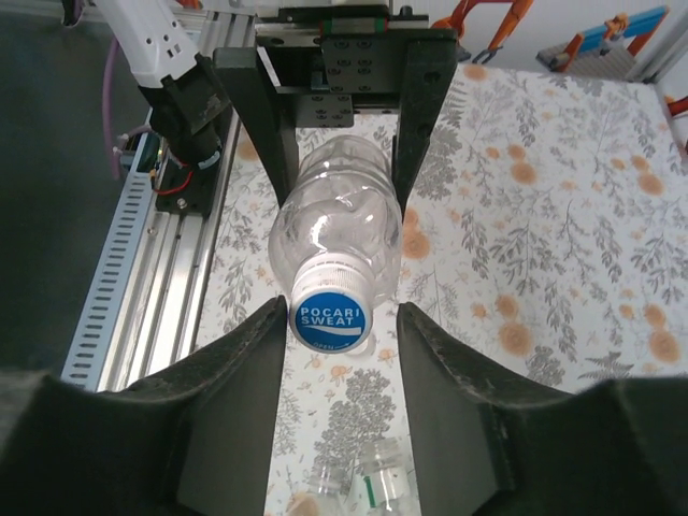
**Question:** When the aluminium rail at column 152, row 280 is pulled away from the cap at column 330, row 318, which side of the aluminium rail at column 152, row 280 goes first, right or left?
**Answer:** left

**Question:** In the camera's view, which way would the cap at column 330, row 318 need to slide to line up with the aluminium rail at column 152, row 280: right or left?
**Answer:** left

